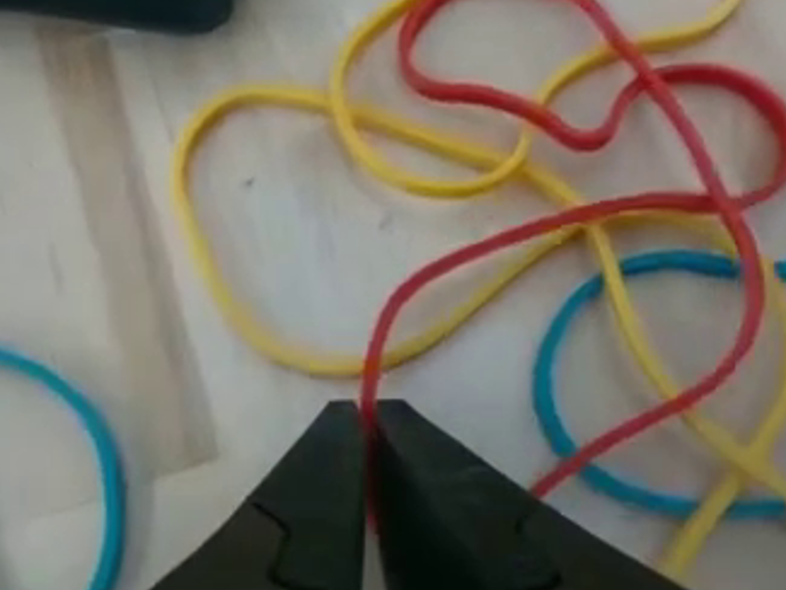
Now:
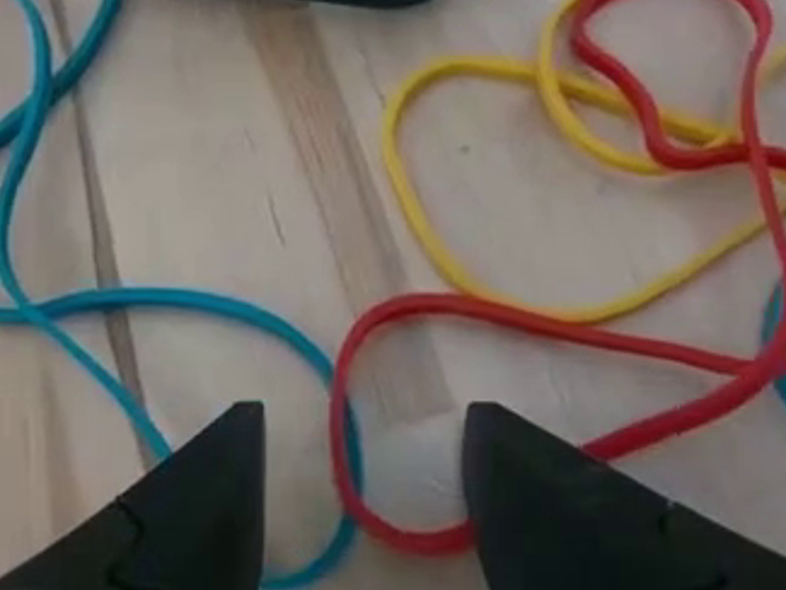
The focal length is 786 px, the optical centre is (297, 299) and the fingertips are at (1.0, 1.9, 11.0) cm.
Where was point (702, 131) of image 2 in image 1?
[492, 159]
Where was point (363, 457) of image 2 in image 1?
[128, 510]
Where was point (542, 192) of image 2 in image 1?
[324, 227]
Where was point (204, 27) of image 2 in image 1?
out of view
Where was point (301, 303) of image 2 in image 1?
[73, 350]
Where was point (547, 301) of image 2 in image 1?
[329, 344]
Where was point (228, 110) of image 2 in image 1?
[15, 143]
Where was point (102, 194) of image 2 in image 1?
out of view
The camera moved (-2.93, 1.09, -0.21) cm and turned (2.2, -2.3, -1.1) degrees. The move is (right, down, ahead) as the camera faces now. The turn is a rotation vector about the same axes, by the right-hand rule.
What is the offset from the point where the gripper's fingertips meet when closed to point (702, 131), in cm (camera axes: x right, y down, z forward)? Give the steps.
In image 1: (492, 159)
Lens distortion: small
Without the rotation = (492, 159) rotated by (-2.2, 2.3, 1.1) degrees = (527, 193)
Shift in x = 527 - 702 = -175 px
Pixels from centre = 527 - 297 = 230 px
Depth = (focal length * move right - pixels from centre * move ahead) / shift = (786 * (-2.93) - 230 * (-0.21)) / (-175) = (-2302.98 - (-48.3)) / (-175) = -2254.68 / (-175) = 12.9 cm
Right of the camera = (x - centre x) * depth / focal length = (702 - 297) * 12.9 / 786 = 6.6 cm
Down from the camera = (y - centre y) * depth / focal length = (131 - 299) * 12.9 / 786 = -2.8 cm
From the fingertips = (right, down, depth) - fingertips = (6.6, -2.8, 12.9) - (1.0, 1.9, 11.0) = (5.6, -4.7, 1.9) cm
Would closing now pinch that exact spot? no
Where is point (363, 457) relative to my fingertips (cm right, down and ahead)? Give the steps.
In image 1: (128, 510)
Lens distortion: small
Without the rotation = (128, 510) rotated by (-2.2, 2.3, 1.1) degrees = (155, 538)
Shift in x = 155 - 363 = -208 px
Pixels from centre = 155 - 297 = -142 px
Depth = (focal length * move right - pixels from centre * move ahead) / shift = (786 * (-2.93) - (-142) * (-0.21)) / (-208) = (-2302.98 - 29.82) / (-208) = -2332.8 / (-208) = 11.2 cm
Right of the camera = (x - centre x) * depth / focal length = (363 - 297) * 11.2 / 786 = 0.9 cm
Down from the camera = (y - centre y) * depth / focal length = (457 - 299) * 11.2 / 786 = 2.3 cm
From the fingertips = (right, down, depth) - fingertips = (0.9, 2.3, 11.2) - (1.0, 1.9, 11.0) = (-0.1, 0.4, 0.2) cm
Would closing now pinch that exact spot? yes
